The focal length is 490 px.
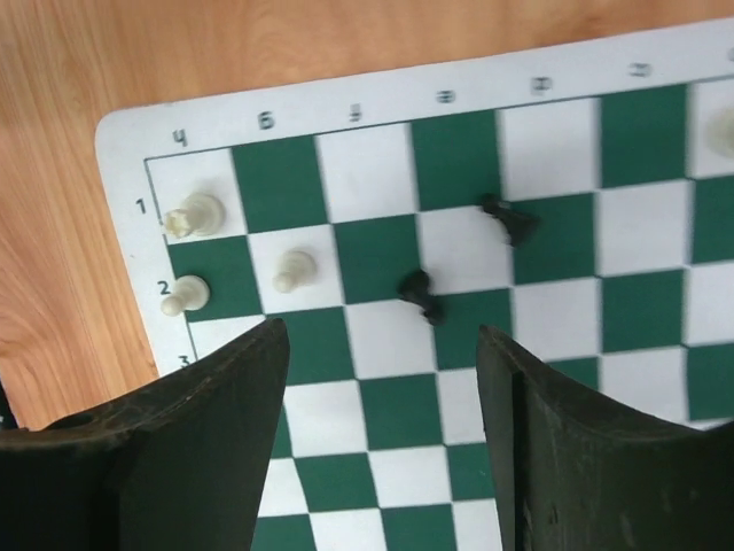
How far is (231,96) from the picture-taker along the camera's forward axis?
0.659ft

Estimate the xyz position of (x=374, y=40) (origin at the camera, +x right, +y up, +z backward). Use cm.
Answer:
(0.3, 9.1, -18.9)

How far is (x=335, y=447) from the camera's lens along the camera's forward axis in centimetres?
24.3

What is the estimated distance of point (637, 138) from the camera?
0.186 metres

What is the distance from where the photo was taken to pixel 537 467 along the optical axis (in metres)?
0.080

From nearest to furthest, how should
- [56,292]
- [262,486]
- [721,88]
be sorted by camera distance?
[262,486], [721,88], [56,292]

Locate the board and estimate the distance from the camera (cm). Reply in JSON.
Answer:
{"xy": [653, 218], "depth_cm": 19.4}

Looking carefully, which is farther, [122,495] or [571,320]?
[571,320]

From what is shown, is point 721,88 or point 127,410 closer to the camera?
point 127,410

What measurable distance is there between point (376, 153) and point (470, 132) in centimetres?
3.9

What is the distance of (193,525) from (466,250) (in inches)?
5.95

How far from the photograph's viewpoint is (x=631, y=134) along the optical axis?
0.186 metres

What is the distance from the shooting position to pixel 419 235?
0.208 m

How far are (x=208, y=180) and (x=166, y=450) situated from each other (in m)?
0.156

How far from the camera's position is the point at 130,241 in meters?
0.224

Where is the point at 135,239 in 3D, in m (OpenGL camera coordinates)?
(-0.101, 0.016, -0.224)

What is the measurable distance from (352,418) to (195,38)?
17.7cm

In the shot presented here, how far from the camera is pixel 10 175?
22.3 centimetres
